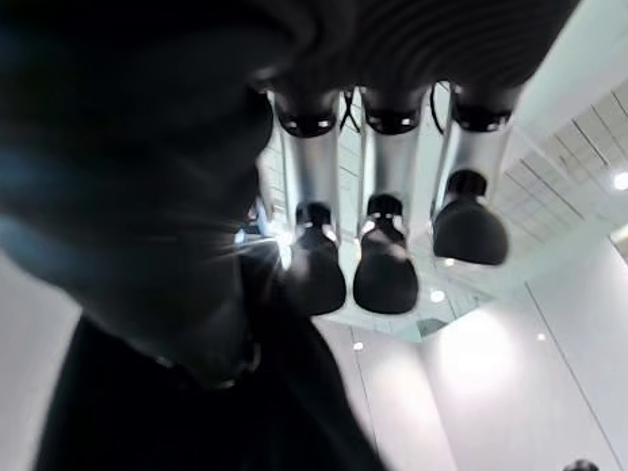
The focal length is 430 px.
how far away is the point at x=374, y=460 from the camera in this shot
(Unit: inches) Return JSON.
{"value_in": 3.7}
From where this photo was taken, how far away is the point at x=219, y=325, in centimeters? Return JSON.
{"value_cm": 9.3}
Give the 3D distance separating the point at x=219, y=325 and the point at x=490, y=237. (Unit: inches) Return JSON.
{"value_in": 3.3}
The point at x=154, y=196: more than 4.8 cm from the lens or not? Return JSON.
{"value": true}
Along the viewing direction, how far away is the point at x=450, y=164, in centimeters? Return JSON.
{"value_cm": 12.8}
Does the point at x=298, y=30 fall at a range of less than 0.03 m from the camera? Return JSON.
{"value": false}
